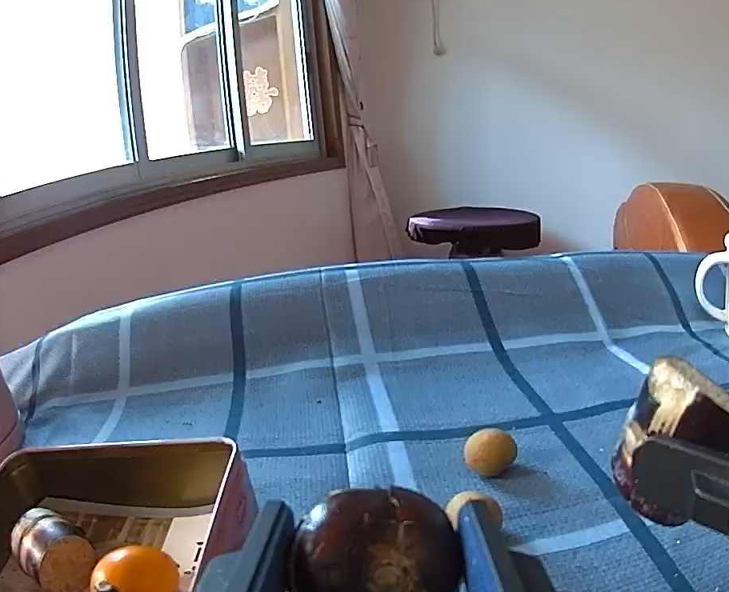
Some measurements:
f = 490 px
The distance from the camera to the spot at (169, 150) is 1539 mm.
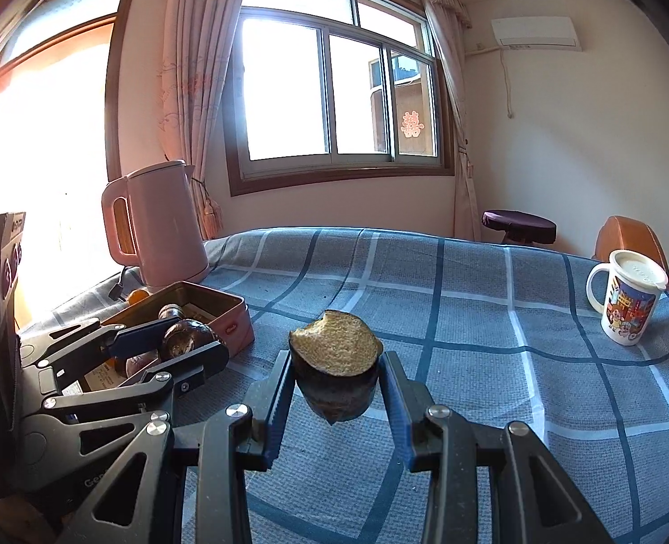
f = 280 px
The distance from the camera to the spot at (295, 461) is 151 mm.
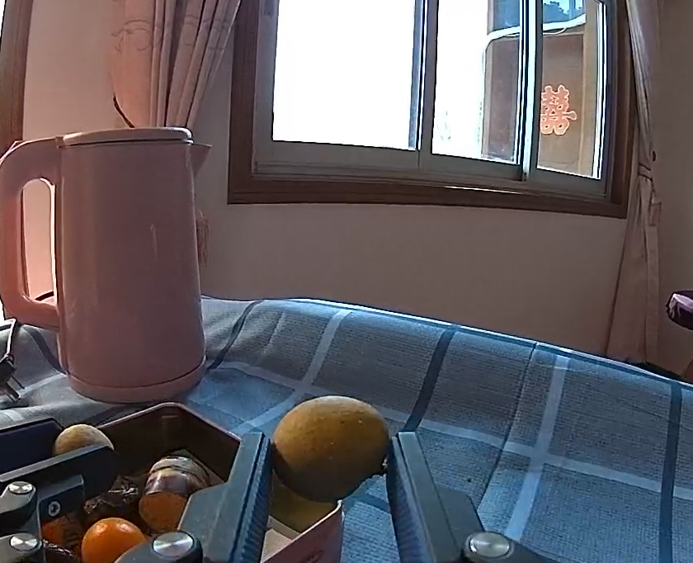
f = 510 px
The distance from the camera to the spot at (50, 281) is 1016 mm.
